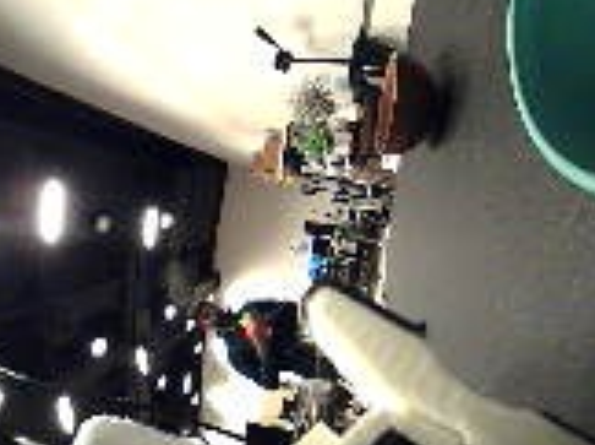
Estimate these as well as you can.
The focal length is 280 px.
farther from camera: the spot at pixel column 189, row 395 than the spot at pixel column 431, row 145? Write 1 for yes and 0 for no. 1
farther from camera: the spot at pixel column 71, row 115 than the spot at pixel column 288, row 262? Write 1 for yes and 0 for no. 0
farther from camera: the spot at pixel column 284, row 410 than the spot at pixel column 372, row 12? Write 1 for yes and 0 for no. 1
